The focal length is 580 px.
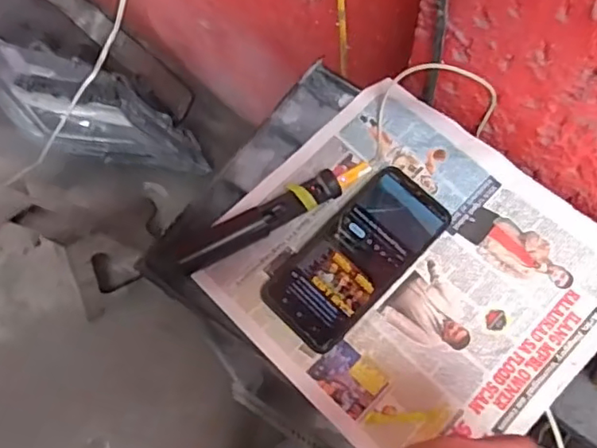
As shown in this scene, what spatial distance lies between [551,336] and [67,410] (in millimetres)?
1239

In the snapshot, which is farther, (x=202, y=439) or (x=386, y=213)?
(x=202, y=439)

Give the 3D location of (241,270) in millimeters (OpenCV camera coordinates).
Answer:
(-51, 41, 525)

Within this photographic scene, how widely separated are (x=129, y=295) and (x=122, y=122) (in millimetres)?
440

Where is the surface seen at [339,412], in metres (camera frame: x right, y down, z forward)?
(0.035, 0.158, 0.483)

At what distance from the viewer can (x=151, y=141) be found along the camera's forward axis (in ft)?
4.841

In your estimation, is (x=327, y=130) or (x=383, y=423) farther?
(x=327, y=130)

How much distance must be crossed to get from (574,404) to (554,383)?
39 mm

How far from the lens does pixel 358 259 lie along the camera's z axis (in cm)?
51.8

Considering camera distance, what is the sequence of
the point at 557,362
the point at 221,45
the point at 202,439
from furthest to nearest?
the point at 202,439
the point at 221,45
the point at 557,362

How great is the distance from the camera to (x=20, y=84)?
146.8 centimetres

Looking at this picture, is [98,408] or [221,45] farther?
[98,408]

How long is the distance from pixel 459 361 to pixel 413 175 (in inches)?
6.96

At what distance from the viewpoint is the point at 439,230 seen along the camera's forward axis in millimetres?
524

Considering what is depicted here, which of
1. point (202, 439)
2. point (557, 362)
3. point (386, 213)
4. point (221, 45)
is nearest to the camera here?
point (557, 362)

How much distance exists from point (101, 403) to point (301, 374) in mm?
1065

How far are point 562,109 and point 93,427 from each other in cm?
128.5

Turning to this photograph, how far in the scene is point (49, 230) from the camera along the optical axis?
3.873 feet

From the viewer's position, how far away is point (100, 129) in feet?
4.950

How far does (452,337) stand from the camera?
49.7 cm

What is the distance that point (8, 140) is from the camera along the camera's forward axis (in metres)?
1.577

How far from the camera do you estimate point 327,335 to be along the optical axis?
497 millimetres

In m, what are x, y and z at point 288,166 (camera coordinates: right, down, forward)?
(-0.010, -0.055, 0.564)
